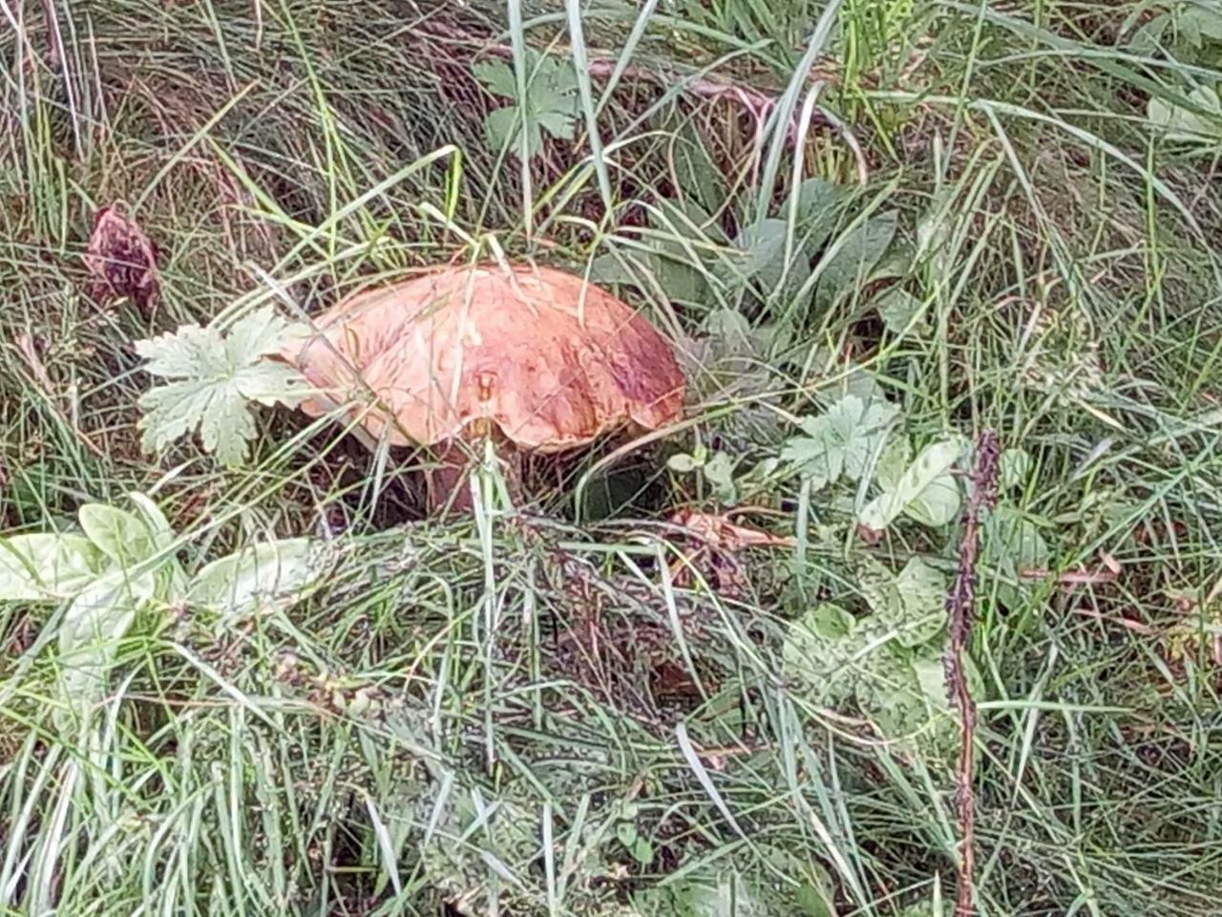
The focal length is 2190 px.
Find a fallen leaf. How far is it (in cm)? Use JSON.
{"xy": [121, 261], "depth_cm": 87.4}
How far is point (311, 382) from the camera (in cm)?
78.7
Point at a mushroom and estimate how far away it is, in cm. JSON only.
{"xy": [488, 363], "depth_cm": 76.2}
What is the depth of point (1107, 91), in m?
0.934
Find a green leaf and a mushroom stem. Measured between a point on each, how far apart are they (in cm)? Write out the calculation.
Green leaf: pixel (217, 383), depth ≈ 77.8 cm
Mushroom stem: pixel (458, 476), depth ≈ 80.8 cm
Offset across the image ≈ 9.0 cm
Depth offset = 80.8 - 77.8 = 3.0 cm
Straight-line distance = sqrt(offset across the image^2 + depth offset^2) = sqrt(9.0^2 + 3.0^2) = 9.5 cm
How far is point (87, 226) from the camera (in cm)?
89.6
